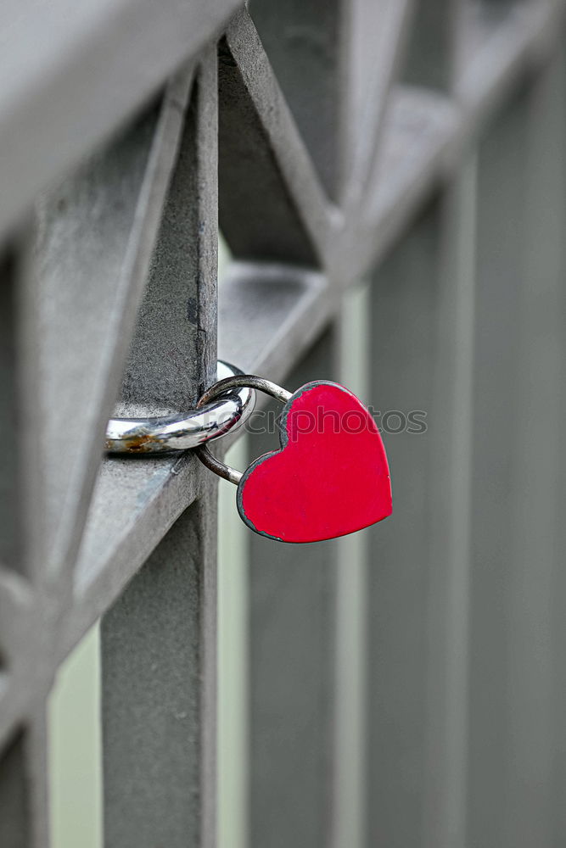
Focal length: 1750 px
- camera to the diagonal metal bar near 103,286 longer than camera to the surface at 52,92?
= yes
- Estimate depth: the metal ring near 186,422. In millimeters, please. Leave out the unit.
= 420
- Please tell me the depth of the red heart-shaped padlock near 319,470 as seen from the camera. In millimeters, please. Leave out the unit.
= 414
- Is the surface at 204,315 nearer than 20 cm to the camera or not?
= no
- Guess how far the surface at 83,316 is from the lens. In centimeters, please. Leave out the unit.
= 36.8
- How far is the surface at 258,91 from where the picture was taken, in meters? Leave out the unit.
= 0.445
